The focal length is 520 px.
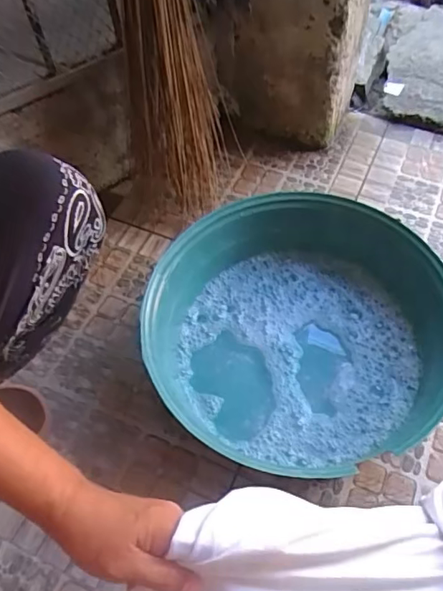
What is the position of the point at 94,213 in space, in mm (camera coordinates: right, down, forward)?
(-105, -70, 443)

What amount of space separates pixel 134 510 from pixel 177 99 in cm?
49.9

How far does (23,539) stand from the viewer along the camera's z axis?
0.592 meters

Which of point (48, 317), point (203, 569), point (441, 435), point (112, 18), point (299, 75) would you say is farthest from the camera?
point (299, 75)

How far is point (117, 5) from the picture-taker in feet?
2.134

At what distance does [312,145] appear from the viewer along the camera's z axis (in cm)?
88.5

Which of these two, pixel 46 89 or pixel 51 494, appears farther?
pixel 46 89

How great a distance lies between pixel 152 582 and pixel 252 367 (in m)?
0.357

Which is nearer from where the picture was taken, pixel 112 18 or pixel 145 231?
pixel 112 18

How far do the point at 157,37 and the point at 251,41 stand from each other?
0.199m

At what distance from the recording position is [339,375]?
64.9 cm

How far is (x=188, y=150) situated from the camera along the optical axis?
732 mm

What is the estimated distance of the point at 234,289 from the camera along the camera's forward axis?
72.1cm

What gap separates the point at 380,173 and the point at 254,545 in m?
0.686

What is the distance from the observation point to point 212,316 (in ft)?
2.319

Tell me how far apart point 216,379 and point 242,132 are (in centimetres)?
47.9

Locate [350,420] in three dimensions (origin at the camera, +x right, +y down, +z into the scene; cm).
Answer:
(15.8, 15.1, 62.4)

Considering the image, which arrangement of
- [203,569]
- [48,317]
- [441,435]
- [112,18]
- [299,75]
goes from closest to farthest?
[203,569]
[48,317]
[441,435]
[112,18]
[299,75]

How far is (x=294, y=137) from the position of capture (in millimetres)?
879

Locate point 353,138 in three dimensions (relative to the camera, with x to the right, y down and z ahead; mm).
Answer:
(234, -277, 891)

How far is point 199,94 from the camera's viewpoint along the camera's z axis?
0.715 meters

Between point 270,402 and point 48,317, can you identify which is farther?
point 270,402

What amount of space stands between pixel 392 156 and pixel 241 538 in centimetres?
71.9
